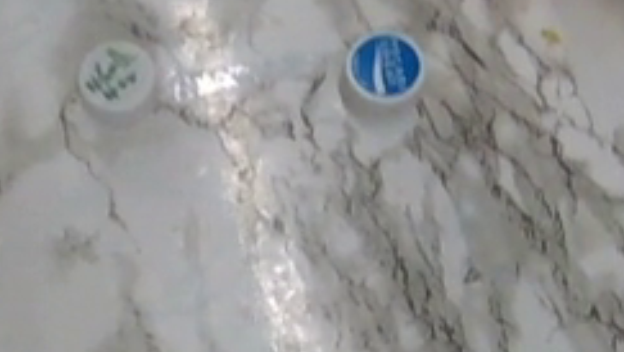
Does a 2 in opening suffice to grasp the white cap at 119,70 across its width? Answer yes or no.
Yes
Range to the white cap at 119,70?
371 mm
